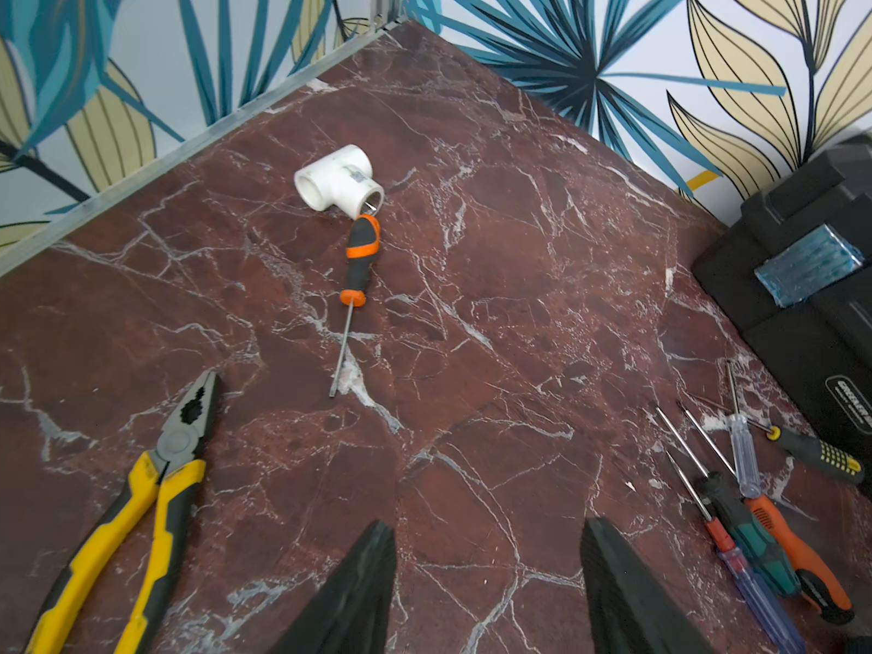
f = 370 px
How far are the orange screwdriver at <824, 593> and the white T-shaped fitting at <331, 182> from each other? 20.6 inches
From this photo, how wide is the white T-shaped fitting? 2.4 inches
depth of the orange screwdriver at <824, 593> 11.8 inches
